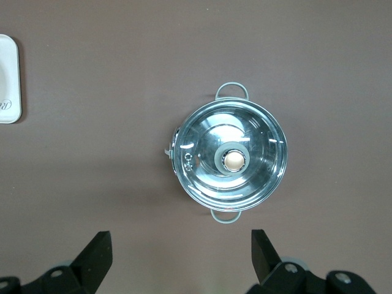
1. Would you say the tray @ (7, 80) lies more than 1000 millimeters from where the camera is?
no
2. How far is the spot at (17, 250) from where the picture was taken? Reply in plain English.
Around 660 millimeters.
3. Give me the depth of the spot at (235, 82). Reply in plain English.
I'd estimate 615 millimeters.
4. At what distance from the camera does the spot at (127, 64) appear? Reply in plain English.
About 607 millimeters from the camera.
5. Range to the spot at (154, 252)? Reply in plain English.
664 millimeters, roughly.
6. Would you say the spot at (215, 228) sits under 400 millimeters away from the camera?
no
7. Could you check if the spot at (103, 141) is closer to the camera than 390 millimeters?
no
